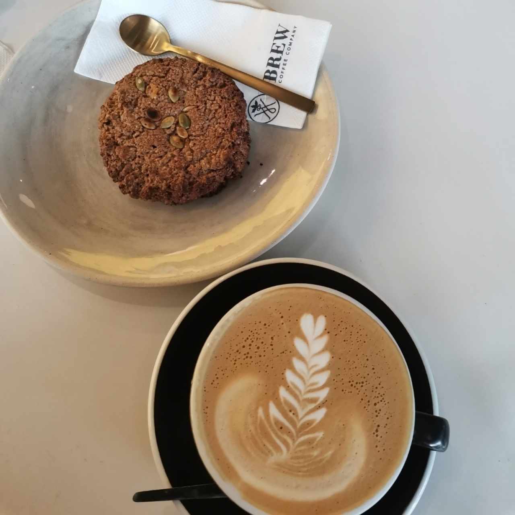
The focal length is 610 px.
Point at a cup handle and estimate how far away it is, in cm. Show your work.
Position in the image: (431, 432)
Endpoints: (415, 411), (446, 448)
Span in pixels = √((446 - 415)² + (448 - 411)²) = 48 px
True span ≈ 2.3 cm
Depth = focal length · true span / span in pixels = 610 · 2.3 / 48 = 29.2 cm
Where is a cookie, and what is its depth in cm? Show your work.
Position in the image: (174, 130)
Endpoints: (100, 147), (246, 116)
Span in pixels = √((246 - 100)² + (147 - 116)²) = 149 px
True span ≈ 8.3 cm
Depth = focal length · true span / span in pixels = 610 · 8.3 / 149 = 34.0 cm
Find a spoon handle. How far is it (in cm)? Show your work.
Position in the image: (250, 80)
Endpoints: (166, 45), (314, 107)
Span in pixels = √((314 - 166)² + (107 - 45)²) = 160 px
True span ≈ 9.2 cm
Depth = focal length · true span / span in pixels = 610 · 9.2 / 160 = 35.1 cm
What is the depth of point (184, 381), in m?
0.31
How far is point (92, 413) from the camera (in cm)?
32.7
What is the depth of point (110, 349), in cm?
33.7
